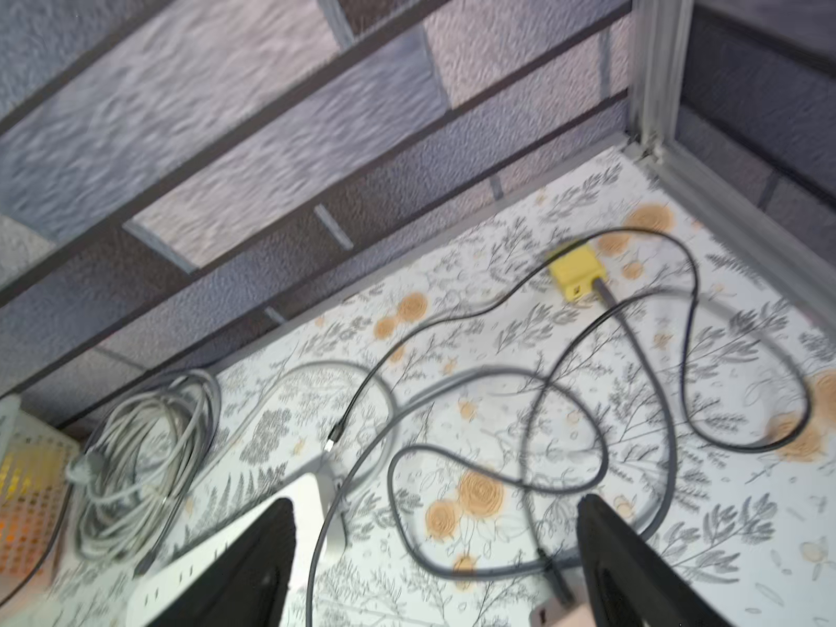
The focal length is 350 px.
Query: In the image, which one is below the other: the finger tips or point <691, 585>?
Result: Point <691, 585>.
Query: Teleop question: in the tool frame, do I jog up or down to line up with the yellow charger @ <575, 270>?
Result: Down.
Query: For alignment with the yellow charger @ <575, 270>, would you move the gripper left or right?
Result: Right.
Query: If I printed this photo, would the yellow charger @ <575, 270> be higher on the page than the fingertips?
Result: Yes.
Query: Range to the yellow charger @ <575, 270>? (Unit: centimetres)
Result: ~33.3 cm.
